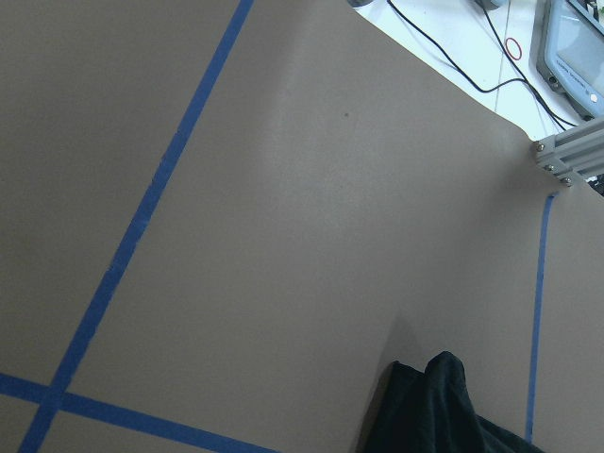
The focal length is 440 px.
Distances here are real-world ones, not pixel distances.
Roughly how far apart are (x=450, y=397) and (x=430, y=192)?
0.622ft

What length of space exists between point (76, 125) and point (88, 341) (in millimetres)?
138

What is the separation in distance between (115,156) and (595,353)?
0.532m

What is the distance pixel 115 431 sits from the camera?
0.258 meters

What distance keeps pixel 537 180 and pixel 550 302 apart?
14.1 cm

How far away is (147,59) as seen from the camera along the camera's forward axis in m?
0.320

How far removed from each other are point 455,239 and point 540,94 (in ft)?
1.590

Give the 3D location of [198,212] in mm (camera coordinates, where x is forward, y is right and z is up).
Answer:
(313, -74, 12)

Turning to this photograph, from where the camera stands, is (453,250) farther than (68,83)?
Yes

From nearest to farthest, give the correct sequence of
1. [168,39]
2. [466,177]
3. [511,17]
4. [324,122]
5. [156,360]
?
[156,360] → [168,39] → [324,122] → [466,177] → [511,17]

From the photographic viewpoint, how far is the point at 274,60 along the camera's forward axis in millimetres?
374

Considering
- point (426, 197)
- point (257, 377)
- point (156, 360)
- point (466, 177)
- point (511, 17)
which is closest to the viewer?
point (156, 360)

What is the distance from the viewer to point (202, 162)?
12.69 inches

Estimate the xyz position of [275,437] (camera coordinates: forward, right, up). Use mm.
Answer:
(302, -19, -143)

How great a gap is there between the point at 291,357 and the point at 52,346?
154mm

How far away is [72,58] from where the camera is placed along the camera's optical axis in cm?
29.5

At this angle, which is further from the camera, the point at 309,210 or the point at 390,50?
the point at 390,50

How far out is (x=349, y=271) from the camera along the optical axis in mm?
362

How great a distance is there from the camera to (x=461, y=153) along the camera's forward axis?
46.2cm

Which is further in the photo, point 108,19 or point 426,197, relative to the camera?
point 426,197

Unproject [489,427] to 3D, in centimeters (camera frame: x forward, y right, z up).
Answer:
(38.8, 16.6, -17.6)

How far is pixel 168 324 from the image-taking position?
286 mm

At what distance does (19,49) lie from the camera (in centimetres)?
28.0
